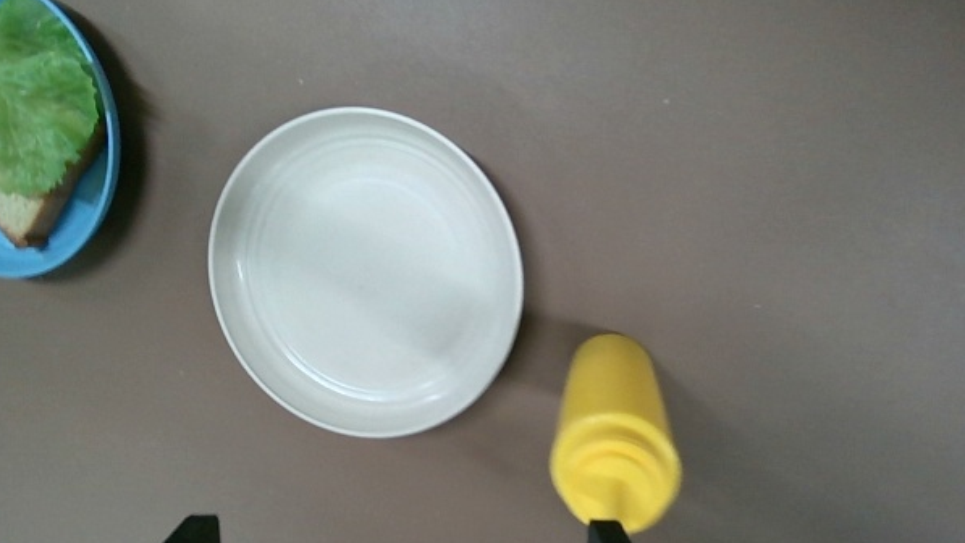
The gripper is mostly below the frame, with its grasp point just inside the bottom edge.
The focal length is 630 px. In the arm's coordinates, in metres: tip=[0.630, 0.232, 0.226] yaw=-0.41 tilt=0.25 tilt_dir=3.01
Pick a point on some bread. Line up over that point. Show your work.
Bread: pixel (25, 218)
Where the gripper would land: (521, 335)
Gap right in the picture ≈ -0.338 m
Gap up in the picture ≈ 0.073 m
Picture right, in the arm's axes = (cos(yaw), sin(yaw)) = (cos(-0.41), sin(-0.41)) = (0.917, -0.399)
Picture up, in the arm's axes = (-sin(yaw), cos(yaw)) = (0.399, 0.917)
Move = gap right × picture right + gap up × picture up = -0.338 × (0.917, -0.399) + 0.073 × (0.399, 0.917) = (-0.281, 0.202) m
New position = tip + move = (0.630, 0.232) + (-0.281, 0.202) = (0.349, 0.434) m
Length of the move = √((-0.281)² + 0.202²) = 0.346 m
Lined up to begin with (within 0.02 m)? 0.346 ≥ 0.02, so no
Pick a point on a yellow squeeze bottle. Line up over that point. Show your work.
Yellow squeeze bottle: pixel (615, 464)
Where the gripper would land: (521, 335)
Gap right in the picture ≈ 0.054 m
Gap up in the picture ≈ -0.010 m
Picture right, in the arm's axes = (cos(yaw), sin(yaw)) = (cos(-0.41), sin(-0.41)) = (0.917, -0.399)
Picture up, in the arm's axes = (-sin(yaw), cos(yaw)) = (0.399, 0.917)
Move = gap right × picture right + gap up × picture up = 0.054 × (0.917, -0.399) + (-0.010) × (0.399, 0.917) = (0.046, -0.031) m
New position = tip + move = (0.630, 0.232) + (0.046, -0.031) = (0.676, 0.201) m
Length of the move = √(0.046² + (-0.031)²) = 0.055 m
Lined up to begin with (within 0.02 m)? 0.055 ≥ 0.02, so no
